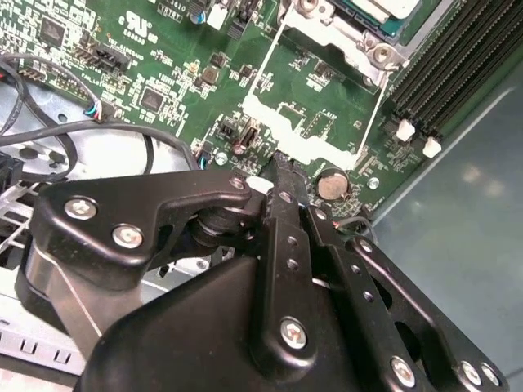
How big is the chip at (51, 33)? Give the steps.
Real span ~ 1.2 cm
Opposite edges: (48, 43), (55, 22)
Span in the image = sqrt((55 - 48)**2 + (43 - 22)**2) = 22 px
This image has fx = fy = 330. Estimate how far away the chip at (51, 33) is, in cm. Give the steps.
Distance = focal length * real span / span in the image = 330 * 1.2 / 22 = 18.0 cm
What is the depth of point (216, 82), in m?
0.18
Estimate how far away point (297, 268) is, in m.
0.08
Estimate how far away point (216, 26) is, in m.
0.15
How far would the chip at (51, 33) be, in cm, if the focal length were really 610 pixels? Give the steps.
Distance = focal length * real span / span in the image = 610 * 1.2 / 22 = 33.3 cm
